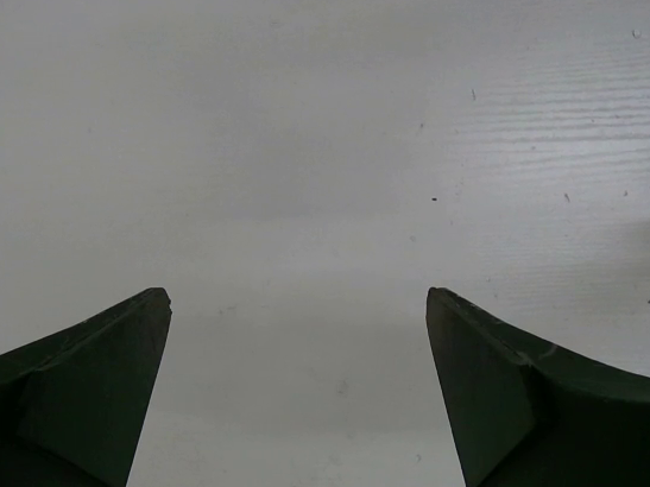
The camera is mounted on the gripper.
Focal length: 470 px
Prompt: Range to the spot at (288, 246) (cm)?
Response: Roughly 30.6 centimeters.

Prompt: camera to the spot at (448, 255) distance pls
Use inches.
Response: About 11.2 inches.

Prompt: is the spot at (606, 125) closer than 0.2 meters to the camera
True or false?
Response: False

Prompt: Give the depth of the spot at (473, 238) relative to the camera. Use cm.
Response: I'd say 28.1 centimeters.

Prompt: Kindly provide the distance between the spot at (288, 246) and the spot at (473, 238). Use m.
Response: 0.116 meters

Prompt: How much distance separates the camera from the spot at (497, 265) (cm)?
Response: About 27.9 centimeters from the camera.

